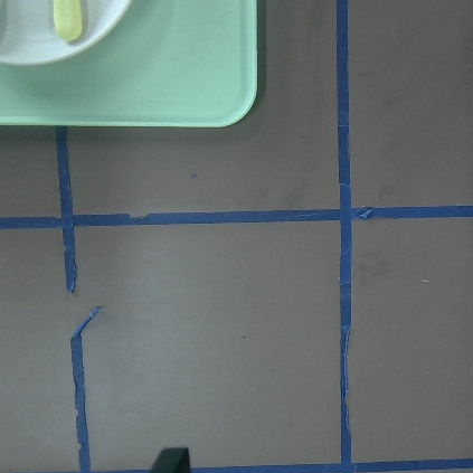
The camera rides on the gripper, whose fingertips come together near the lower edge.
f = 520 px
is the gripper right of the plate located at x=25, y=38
Yep.
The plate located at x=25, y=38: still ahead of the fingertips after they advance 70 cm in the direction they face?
Nope.
